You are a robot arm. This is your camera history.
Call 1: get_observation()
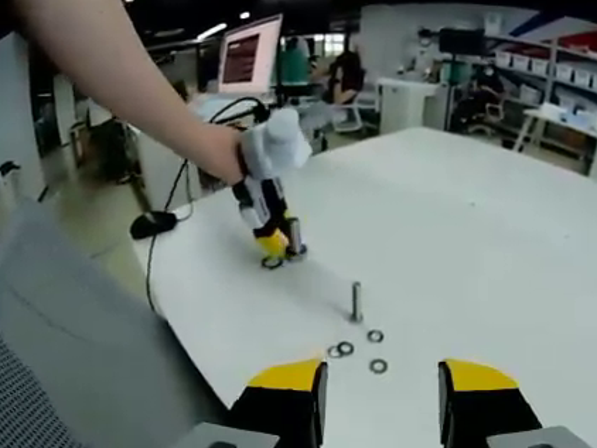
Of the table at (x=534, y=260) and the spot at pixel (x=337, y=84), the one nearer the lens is the table at (x=534, y=260).
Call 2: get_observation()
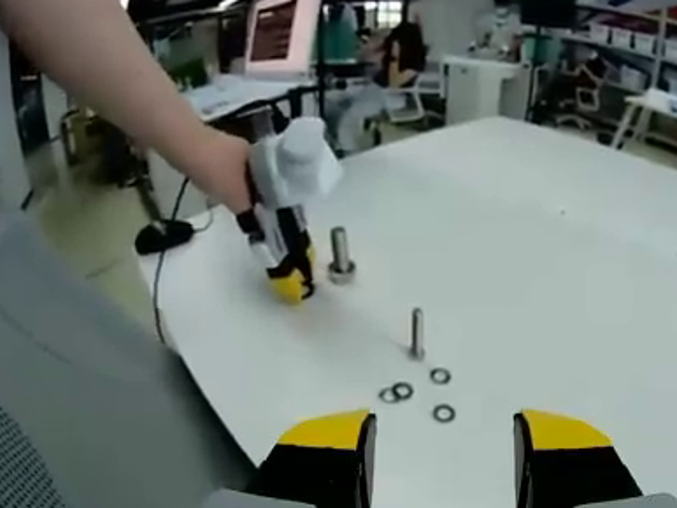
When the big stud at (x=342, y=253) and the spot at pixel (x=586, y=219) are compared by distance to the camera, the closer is the big stud at (x=342, y=253).
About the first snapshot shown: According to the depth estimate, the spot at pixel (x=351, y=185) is 69 centimetres from the camera.
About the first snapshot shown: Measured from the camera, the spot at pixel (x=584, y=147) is 279 centimetres away.
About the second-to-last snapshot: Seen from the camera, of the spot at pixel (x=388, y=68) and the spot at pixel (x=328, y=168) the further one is the spot at pixel (x=388, y=68).
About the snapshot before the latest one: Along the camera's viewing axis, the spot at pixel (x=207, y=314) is 38 centimetres out.
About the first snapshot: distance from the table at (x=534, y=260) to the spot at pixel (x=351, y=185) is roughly 43 centimetres
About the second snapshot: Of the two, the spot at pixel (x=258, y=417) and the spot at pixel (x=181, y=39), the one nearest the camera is the spot at pixel (x=258, y=417).
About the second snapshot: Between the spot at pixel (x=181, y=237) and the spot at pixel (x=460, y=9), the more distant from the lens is the spot at pixel (x=460, y=9).
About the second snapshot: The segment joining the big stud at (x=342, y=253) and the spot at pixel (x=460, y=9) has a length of 620 centimetres.
